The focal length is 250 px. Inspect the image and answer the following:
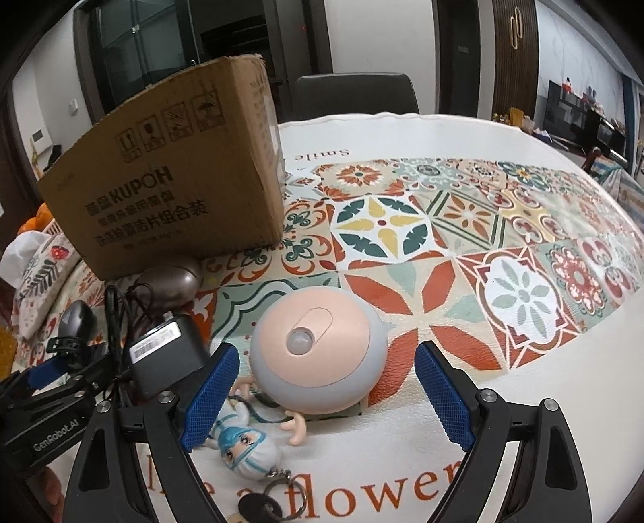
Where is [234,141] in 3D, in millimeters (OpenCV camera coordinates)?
(-55, -82, 126)

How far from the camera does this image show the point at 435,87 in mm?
1017

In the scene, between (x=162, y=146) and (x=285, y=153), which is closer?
(x=162, y=146)

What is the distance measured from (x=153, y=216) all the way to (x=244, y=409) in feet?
0.508

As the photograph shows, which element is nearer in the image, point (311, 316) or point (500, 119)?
point (311, 316)

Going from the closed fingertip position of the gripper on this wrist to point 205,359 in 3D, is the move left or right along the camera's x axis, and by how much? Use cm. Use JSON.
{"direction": "left", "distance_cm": 6.5}

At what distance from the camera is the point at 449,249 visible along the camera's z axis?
18.0 cm

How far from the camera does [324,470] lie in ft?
0.307

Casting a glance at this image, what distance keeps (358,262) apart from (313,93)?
2.187 ft

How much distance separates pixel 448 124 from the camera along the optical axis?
427 millimetres

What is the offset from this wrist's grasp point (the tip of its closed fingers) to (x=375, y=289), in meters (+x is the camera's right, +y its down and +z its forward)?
(0.032, -0.028, 0.033)

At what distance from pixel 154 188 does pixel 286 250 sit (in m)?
0.116

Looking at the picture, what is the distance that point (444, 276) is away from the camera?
162mm

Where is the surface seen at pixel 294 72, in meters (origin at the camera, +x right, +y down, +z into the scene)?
(-0.185, -1.219, 1.098)

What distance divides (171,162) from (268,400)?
0.519 ft

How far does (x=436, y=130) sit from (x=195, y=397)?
1.753 feet

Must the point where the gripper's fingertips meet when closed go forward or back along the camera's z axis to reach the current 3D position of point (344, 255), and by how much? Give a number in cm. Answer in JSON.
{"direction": "forward", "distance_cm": 5.7}

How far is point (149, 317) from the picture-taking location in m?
0.158

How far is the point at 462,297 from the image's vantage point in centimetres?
14.9

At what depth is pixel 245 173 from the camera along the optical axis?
14.5 centimetres

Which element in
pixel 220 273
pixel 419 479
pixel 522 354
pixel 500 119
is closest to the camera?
pixel 419 479

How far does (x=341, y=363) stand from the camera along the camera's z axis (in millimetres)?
101

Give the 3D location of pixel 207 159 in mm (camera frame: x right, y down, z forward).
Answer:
(-75, -74, 132)

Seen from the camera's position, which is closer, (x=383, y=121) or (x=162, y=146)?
(x=162, y=146)

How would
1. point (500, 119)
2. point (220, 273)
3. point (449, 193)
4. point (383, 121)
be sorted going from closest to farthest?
point (220, 273), point (449, 193), point (383, 121), point (500, 119)

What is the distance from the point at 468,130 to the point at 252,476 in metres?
0.617

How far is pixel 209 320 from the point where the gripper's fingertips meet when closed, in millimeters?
88
